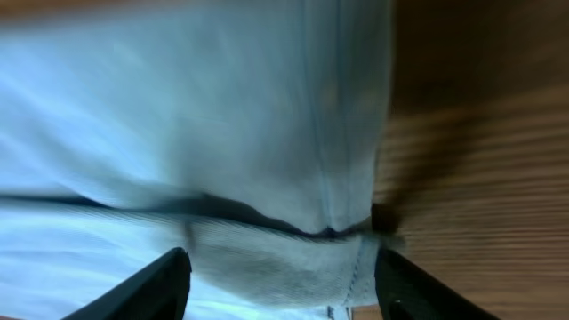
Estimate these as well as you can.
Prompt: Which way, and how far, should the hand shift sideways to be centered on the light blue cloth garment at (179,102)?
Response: 2.8 centimeters to the left

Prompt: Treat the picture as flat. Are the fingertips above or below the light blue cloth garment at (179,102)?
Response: Below

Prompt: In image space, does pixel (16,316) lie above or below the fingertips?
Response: Below

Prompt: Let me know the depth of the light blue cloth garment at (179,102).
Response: Around 7.8 centimeters

